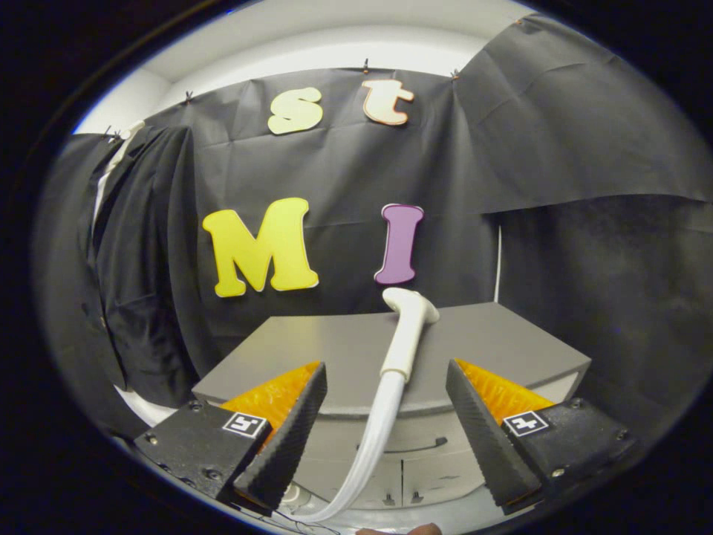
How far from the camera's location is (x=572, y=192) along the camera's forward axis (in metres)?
0.30

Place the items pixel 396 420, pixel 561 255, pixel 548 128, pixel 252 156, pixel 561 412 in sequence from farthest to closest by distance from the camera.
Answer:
pixel 252 156 → pixel 561 255 → pixel 548 128 → pixel 396 420 → pixel 561 412

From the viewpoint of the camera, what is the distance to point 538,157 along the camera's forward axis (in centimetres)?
37.5

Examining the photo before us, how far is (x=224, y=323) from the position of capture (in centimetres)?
73.0

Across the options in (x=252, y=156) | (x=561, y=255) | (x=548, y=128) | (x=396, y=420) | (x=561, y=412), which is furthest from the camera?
(x=252, y=156)

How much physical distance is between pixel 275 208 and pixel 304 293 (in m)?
0.32

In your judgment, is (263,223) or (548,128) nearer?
(548,128)

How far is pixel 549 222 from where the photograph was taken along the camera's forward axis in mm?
450

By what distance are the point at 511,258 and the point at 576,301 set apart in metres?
0.29

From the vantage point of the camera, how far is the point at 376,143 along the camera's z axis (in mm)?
698

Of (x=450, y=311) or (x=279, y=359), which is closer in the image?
(x=279, y=359)

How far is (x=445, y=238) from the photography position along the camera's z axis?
77.3 cm

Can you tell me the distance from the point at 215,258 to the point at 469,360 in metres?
0.76

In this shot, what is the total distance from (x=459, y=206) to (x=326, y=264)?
1.603 feet

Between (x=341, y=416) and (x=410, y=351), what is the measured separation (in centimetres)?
11.3

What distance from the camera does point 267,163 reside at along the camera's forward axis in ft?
2.17

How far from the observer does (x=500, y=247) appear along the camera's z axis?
0.69 m

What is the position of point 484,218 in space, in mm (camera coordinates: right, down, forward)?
(413, -190, 688)

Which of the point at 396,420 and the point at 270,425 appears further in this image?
the point at 396,420

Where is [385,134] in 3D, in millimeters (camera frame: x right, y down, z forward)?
(82, -522, 691)

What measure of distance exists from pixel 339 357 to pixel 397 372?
5.21 inches

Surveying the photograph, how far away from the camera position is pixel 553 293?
45.8 cm

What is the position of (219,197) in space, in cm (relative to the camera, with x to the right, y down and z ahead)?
(-44.9, -25.5, 64.4)
